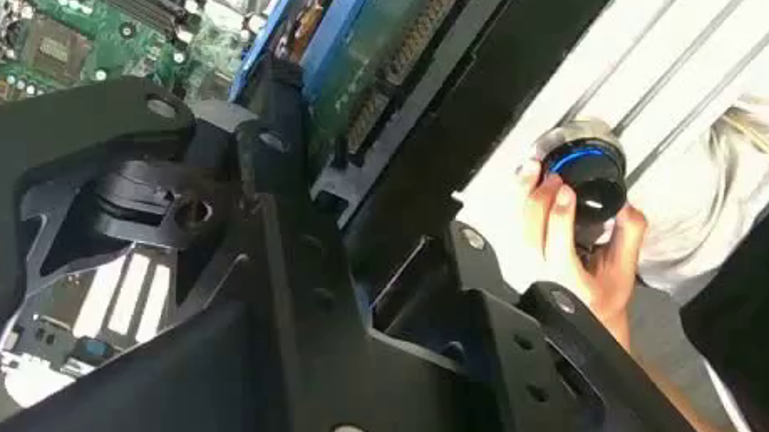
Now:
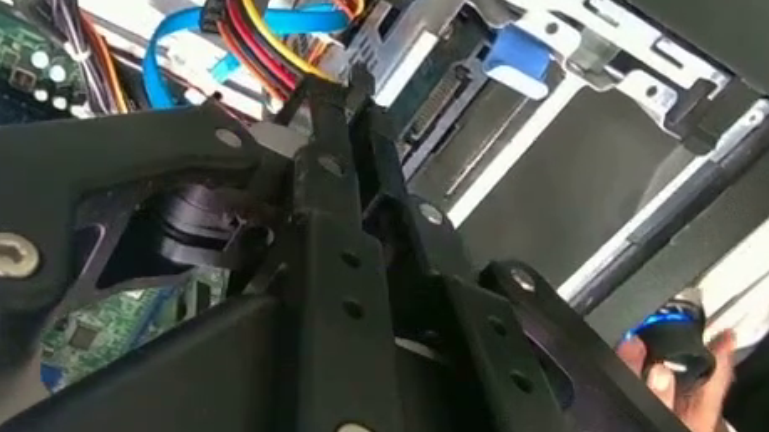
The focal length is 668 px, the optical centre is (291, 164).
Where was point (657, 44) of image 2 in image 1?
out of view
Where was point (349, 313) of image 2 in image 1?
on the gripper
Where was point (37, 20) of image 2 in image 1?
out of view
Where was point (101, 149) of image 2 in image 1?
on the gripper
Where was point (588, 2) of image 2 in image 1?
out of view
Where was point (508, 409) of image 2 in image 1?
on the gripper
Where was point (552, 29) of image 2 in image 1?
out of view
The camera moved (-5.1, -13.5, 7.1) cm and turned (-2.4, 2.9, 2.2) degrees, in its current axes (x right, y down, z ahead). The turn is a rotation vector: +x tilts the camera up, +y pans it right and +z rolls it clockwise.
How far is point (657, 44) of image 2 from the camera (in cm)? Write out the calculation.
Match in image 1: out of view, so can't triangulate
Depth by eye ≈ 15.7 cm
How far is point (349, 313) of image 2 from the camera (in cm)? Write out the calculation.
Match in image 1: it moves with the camera, so can't triangulate
Depth by eye ≈ 8.3 cm
